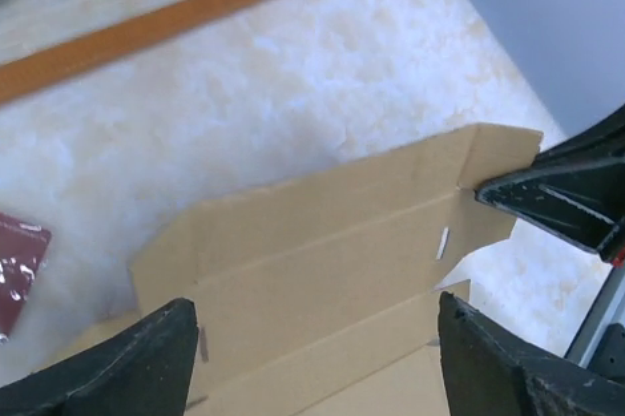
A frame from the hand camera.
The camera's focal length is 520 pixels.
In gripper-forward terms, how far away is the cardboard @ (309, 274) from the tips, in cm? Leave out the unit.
9.4

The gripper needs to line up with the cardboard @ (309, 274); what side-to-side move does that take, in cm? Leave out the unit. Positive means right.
-0.3

